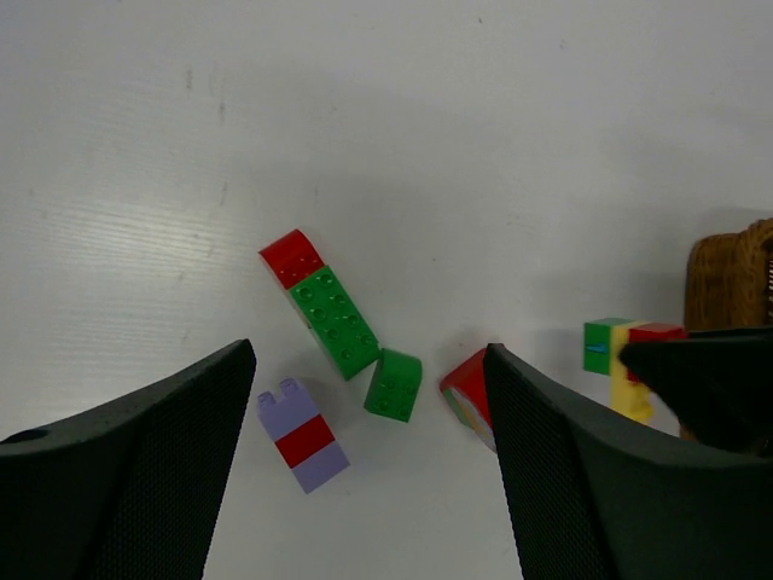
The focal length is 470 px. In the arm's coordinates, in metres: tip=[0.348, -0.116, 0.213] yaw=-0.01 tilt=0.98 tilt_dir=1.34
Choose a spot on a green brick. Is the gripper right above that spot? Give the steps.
Green brick: pixel (320, 296)
Spot straight below the gripper: (294, 334)
Error right in the image ≈ 0.012 m
Error up in the image ≈ 0.025 m
Image right, in the arm's axes = (cos(yaw), sin(yaw)) = (cos(-0.01), sin(-0.01)) = (1.000, -0.010)
Image up, in the arm's axes = (-sin(yaw), cos(yaw)) = (0.010, 1.000)
Move = error right × image right + error up × image up = 0.012 × (1.000, -0.010) + 0.025 × (0.010, 1.000) = (0.012, 0.025) m
Goal = tip + move = (0.348, -0.116) + (0.012, 0.025) = (0.360, -0.091) m
Distance to move = √(0.012² + 0.025²) = 0.028 m
Lined up (within 0.02 m)? 0.028 ≥ 0.02, so no
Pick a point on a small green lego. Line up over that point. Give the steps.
Small green lego: pixel (597, 361)
Spot straight below the gripper: (294, 334)
Error right in the image ≈ 0.177 m
Error up in the image ≈ -0.014 m
Image right, in the arm's axes = (cos(yaw), sin(yaw)) = (cos(-0.01), sin(-0.01)) = (1.000, -0.010)
Image up, in the arm's axes = (-sin(yaw), cos(yaw)) = (0.010, 1.000)
Move = error right × image right + error up × image up = 0.177 × (1.000, -0.010) + (-0.014) × (0.010, 1.000) = (0.177, -0.016) m
Goal = tip + move = (0.348, -0.116) + (0.177, -0.016) = (0.525, -0.132) m
Distance to move = √(0.177² + (-0.016)²) = 0.178 m
Lined up to begin with (within 0.02 m)? 0.178 ≥ 0.02, so no
